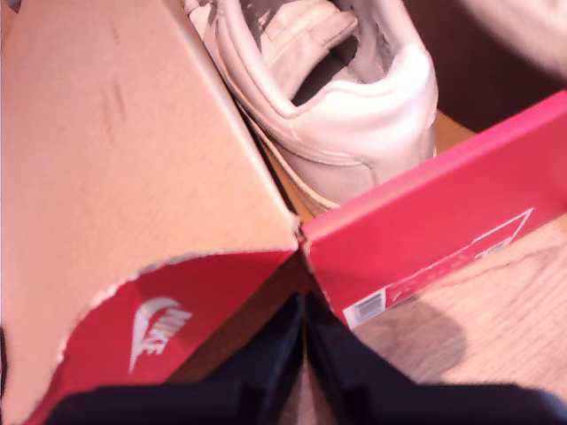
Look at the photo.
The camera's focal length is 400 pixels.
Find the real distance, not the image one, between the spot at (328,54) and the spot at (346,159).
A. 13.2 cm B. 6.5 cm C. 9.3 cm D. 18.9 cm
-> C
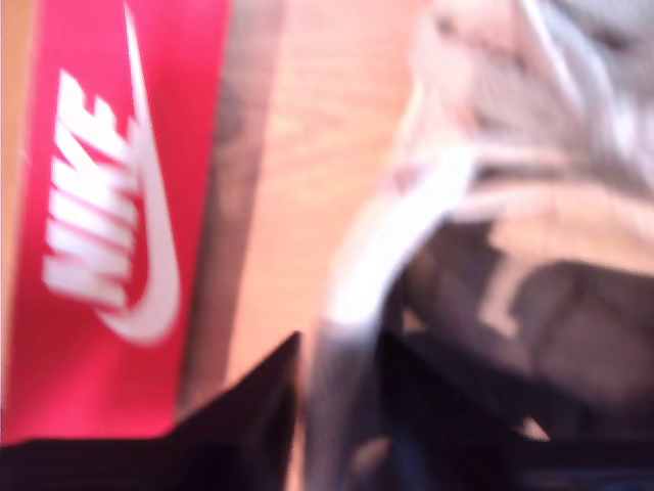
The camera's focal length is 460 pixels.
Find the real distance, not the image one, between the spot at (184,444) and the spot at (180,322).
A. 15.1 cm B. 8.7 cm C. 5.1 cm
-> A
